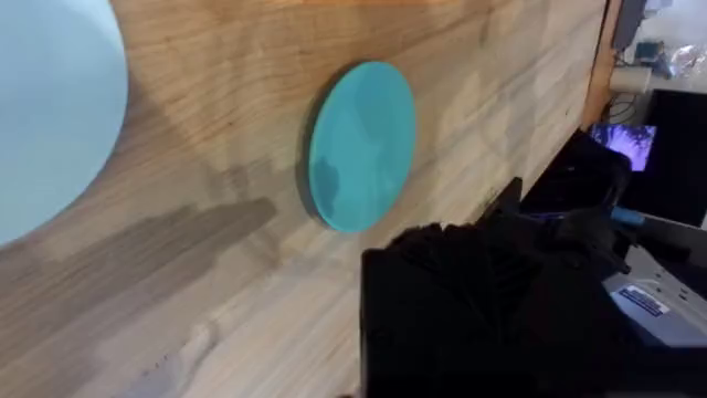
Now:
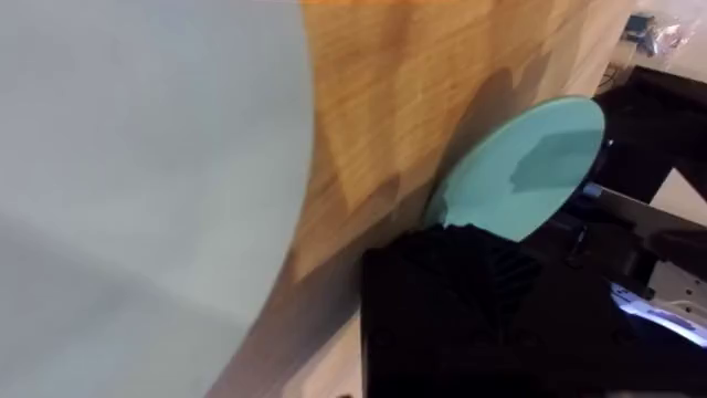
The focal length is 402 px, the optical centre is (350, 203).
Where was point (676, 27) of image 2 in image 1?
[689, 47]
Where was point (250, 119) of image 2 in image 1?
[69, 22]
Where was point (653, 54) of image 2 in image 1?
[670, 76]
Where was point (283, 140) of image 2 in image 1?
[98, 40]
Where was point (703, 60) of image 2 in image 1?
out of view
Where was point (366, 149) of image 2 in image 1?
[210, 82]
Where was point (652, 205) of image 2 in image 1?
[702, 228]
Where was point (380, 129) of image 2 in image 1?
[221, 70]
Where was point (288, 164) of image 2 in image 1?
[107, 56]
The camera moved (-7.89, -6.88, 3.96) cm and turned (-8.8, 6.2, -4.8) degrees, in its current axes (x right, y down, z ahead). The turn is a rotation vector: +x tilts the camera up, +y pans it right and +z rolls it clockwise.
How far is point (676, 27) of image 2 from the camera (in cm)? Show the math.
Same point in image 1: (689, 47)
Lens distortion: small
With the camera's turn undone = (689, 47) rotated by (8.8, -6.2, 4.8) degrees = (653, 16)
Parallax in x = 653 - 676 = -23 px
Pixels from centre = 653 - 350 = 303 px
Depth = (focal length * move right - pixels from centre * move ahead) / parallax = (402 * (-7.89) - 303 * 3.96) / (-23) = (-3171.78 - 1199.88) / (-23) = -4371.66 / (-23) = 190.1 cm
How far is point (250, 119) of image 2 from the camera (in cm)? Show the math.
Same point in image 1: (69, 22)
Lens distortion: small
With the camera's turn undone = (69, 22) rotated by (8.8, -6.2, 4.8) degrees = (-12, -111)
Parallax in x = -12 - 250 = -262 px
Pixels from centre = -12 - 350 = -362 px
Depth = (focal length * move right - pixels from centre * move ahead) / parallax = (402 * (-7.89) - (-362) * 3.96) / (-262) = (-3171.78 - (-1433.52)) / (-262) = -1738.26 / (-262) = 6.6 cm
